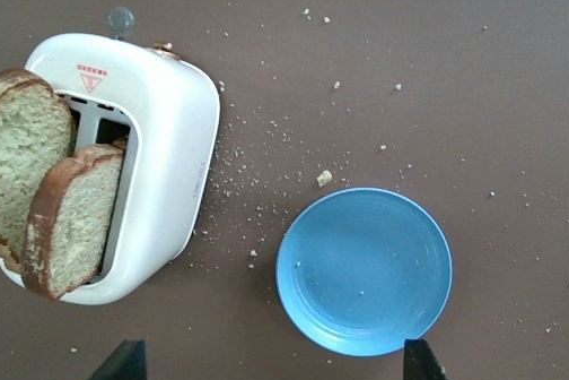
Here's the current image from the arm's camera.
<question>To move the toaster farther from the frame's centre, would a right or left pan of the camera help?</question>
<answer>right</answer>
<question>Should the camera swing left or right to bring the toaster toward the centre of the view?</question>
<answer>left</answer>
